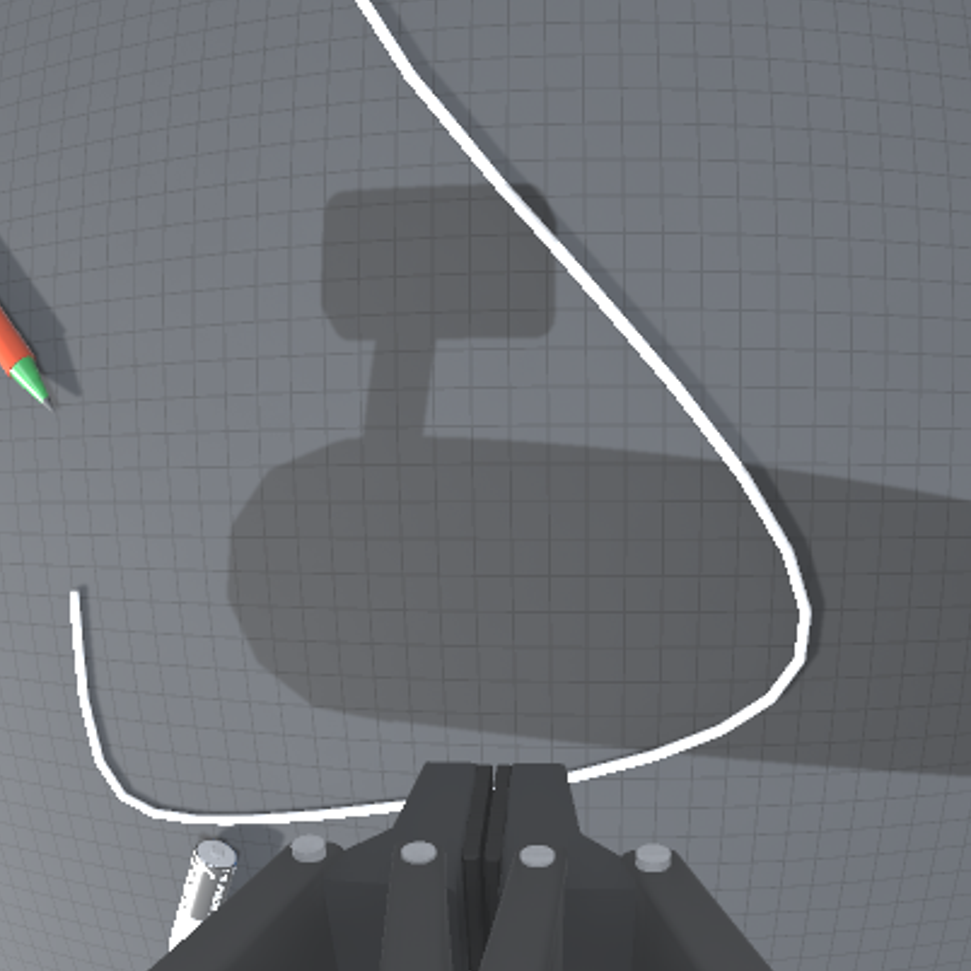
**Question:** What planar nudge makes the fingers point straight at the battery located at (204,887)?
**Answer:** 10.1 cm to the left; 8.4 cm down

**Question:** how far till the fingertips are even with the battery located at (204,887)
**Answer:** 8.0 cm

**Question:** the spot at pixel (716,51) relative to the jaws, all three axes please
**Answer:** 5.3 cm to the right; 15.9 cm up; 9.6 cm forward

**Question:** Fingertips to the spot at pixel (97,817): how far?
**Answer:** 19.2 cm

